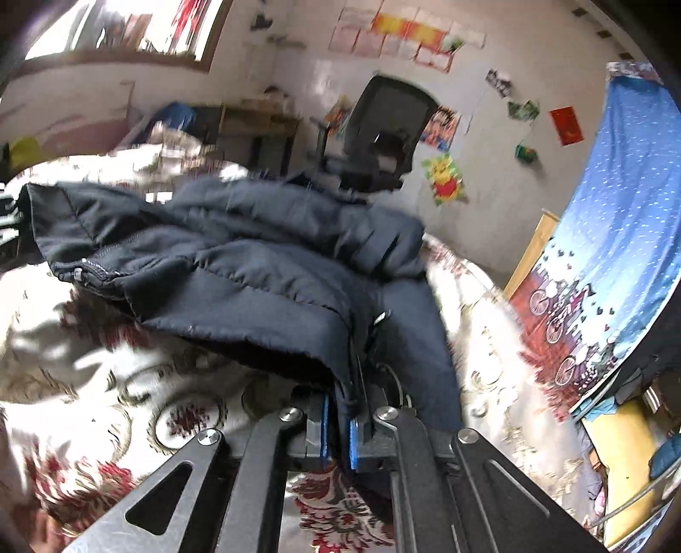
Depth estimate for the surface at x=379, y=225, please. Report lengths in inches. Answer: Around 18.0 inches.
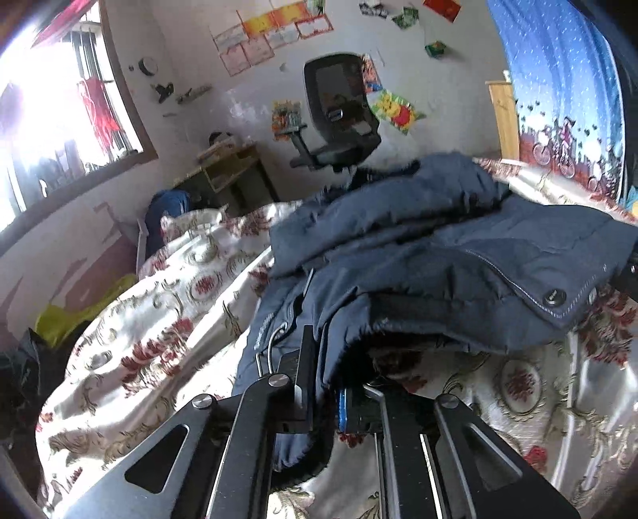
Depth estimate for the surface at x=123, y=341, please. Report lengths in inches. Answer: Around 12.1 inches.
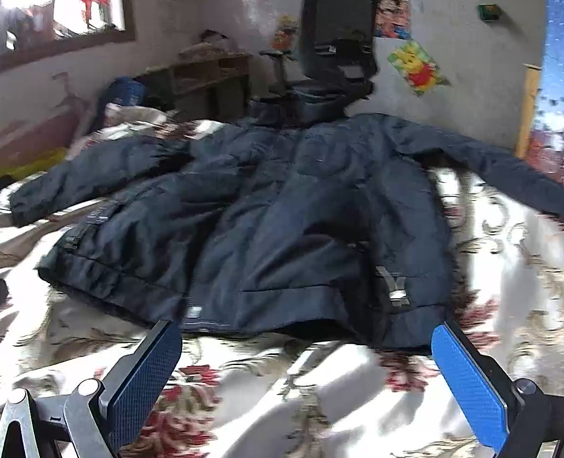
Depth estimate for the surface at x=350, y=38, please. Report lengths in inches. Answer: Around 46.1 inches.
